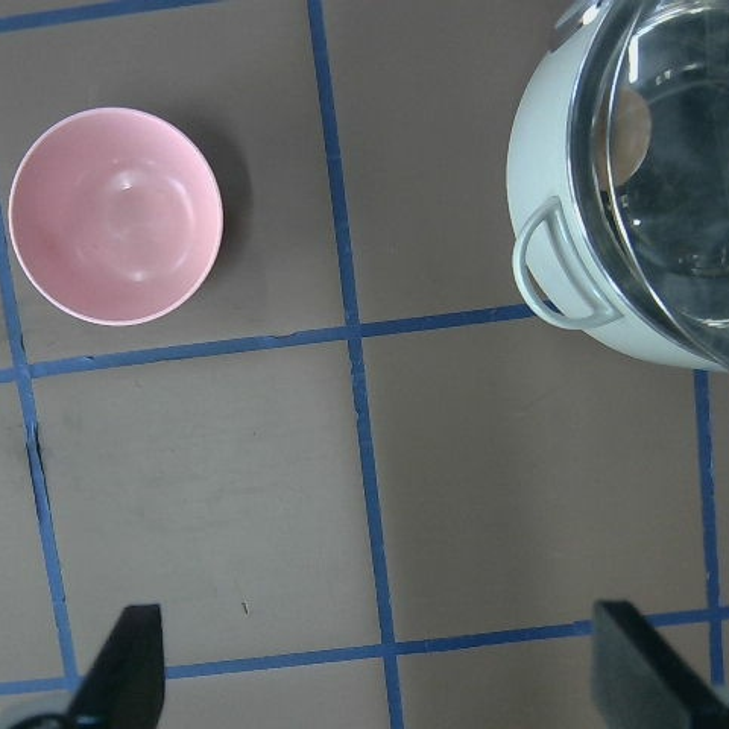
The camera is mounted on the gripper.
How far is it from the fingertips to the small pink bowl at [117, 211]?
394 millimetres.

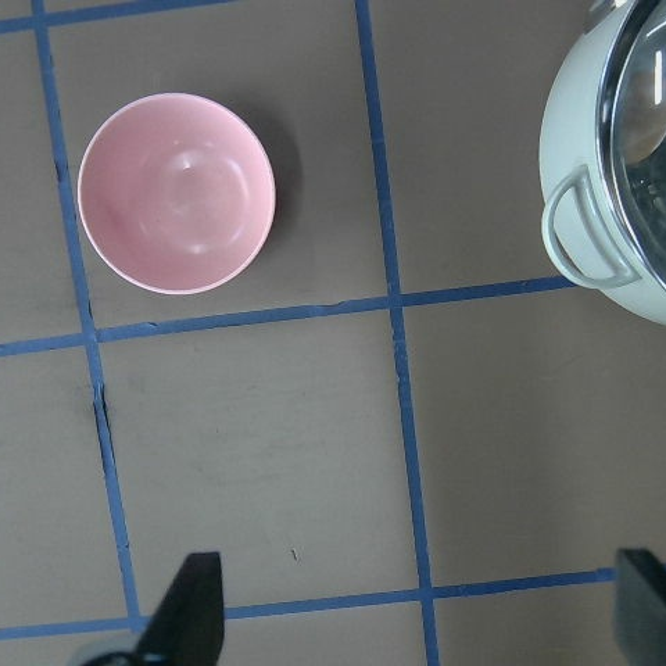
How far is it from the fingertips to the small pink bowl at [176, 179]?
394 millimetres.

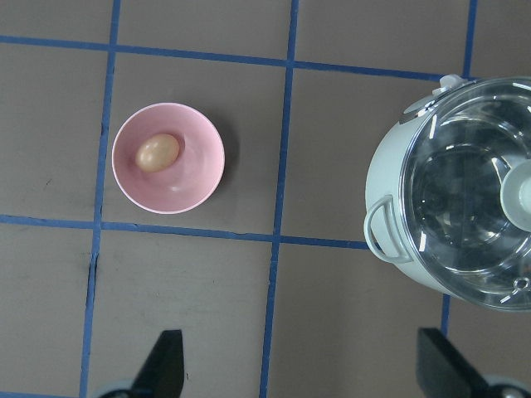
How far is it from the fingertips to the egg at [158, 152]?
383 millimetres.

